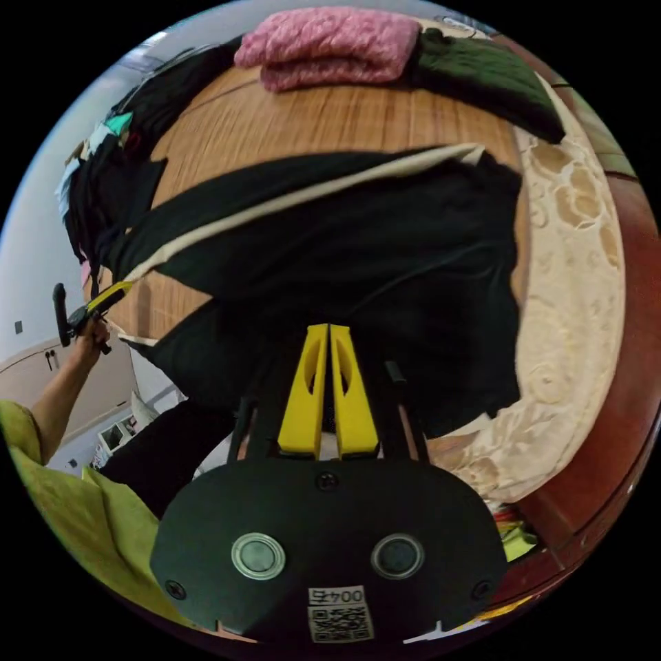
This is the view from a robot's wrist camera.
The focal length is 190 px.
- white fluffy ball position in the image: Not in view
- Euclidean distance the spot at pixel (301, 279) to the pants located at (357, 240): 9.2 centimeters
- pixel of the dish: No dish in view
